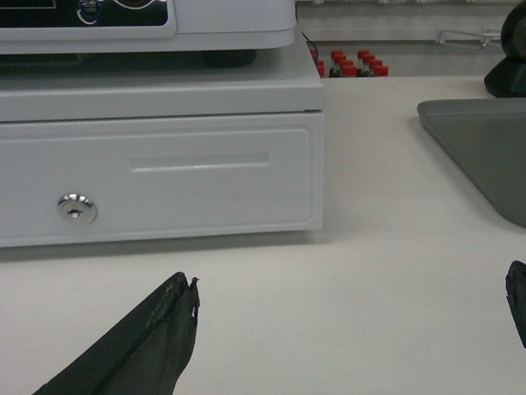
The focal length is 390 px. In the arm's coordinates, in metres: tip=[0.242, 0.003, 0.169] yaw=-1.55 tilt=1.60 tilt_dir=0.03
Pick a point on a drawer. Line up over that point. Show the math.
Drawer: at (163, 148)
Where the gripper would land: below the picture
Offset right in the picture ≈ -0.090 m
Offset up in the picture ≈ 0.124 m
Picture right, in the arm's axes = (cos(yaw), sin(yaw)) = (cos(-1.55), sin(-1.55)) = (0.021, -1.000)
Picture up, in the arm's axes = (-sin(yaw), cos(yaw)) = (1.000, 0.021)
Move = offset right · picture right + offset up · picture up = -0.090 · (0.021, -1.000) + 0.124 · (1.000, 0.021) = (0.122, 0.093) m
New position = tip + move = (0.242, 0.003) + (0.122, 0.093) = (0.364, 0.096) m
Length of the move = √(0.122² + 0.093²) = 0.153 m
Lined up to begin with (within 0.02 m)? 0.153 ≥ 0.02, so no
